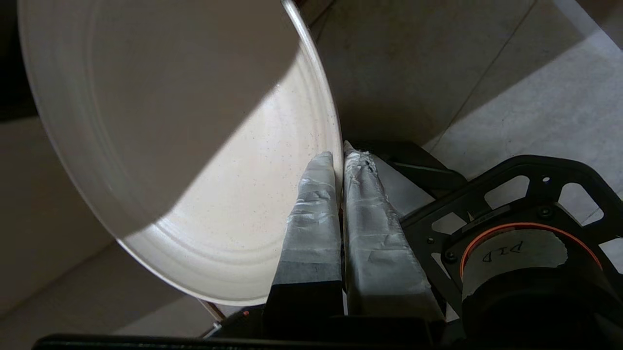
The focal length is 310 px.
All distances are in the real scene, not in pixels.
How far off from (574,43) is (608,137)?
18.9cm

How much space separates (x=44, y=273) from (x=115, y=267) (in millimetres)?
314

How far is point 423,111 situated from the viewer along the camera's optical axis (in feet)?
2.19

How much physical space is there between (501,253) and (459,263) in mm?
51

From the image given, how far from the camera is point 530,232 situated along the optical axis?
0.705 ft

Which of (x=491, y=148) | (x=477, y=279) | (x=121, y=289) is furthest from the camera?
(x=121, y=289)

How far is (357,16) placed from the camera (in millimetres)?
636

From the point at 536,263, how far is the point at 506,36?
52.5cm

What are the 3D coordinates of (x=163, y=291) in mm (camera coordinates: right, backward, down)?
(-528, -1096, 406)

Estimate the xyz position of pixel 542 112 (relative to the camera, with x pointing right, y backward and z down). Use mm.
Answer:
(438, -592, -123)

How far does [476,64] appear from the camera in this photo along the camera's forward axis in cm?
59.7

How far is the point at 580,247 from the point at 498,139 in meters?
0.49

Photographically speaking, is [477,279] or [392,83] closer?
[477,279]

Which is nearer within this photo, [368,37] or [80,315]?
[368,37]

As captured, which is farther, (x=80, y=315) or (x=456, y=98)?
(x=80, y=315)

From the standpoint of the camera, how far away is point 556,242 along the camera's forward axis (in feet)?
0.68

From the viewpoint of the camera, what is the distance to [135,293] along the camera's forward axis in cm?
103.2

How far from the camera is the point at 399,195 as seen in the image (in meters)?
0.51

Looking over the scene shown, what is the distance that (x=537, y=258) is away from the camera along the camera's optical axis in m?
0.20

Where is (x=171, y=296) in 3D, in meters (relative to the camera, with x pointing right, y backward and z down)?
(-0.504, -1.105, 0.428)

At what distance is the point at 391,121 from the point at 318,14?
27.4 centimetres

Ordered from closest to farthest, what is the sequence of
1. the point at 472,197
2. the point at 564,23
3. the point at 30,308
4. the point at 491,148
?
the point at 472,197
the point at 564,23
the point at 491,148
the point at 30,308

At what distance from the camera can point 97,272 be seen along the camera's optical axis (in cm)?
98.5
